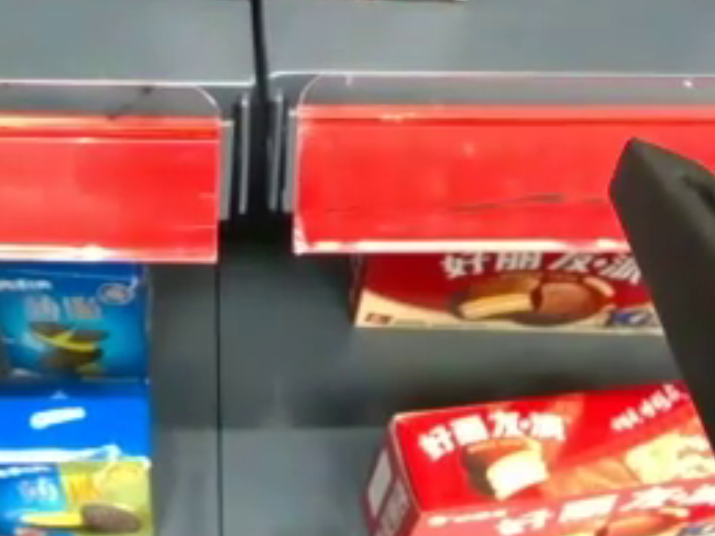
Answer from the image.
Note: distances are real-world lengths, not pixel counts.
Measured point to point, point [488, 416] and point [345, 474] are 14.3 cm apart.
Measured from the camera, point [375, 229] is 24.4 cm away.
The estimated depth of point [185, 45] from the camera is 23.5 cm.
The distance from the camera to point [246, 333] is 62.9 cm.
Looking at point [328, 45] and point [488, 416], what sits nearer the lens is point [328, 45].
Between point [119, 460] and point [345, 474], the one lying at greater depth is point [345, 474].
